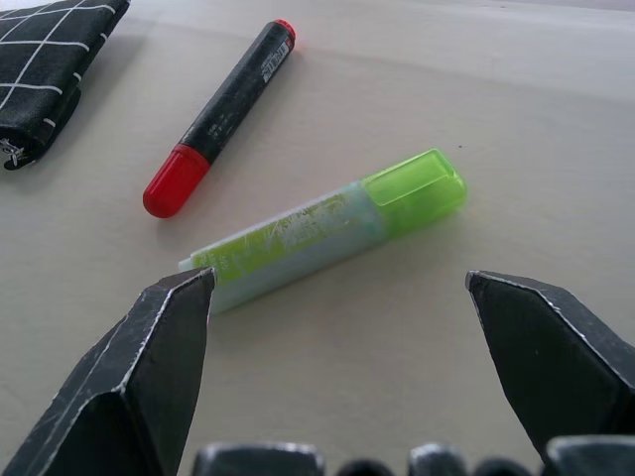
the red marker est. width (centimeters) = 1.8
proximity winner the highlighter at (x=395, y=200) vs the red marker = highlighter
sensor-to-small white label at (x=270, y=64) distance (centimeters) = 19.6
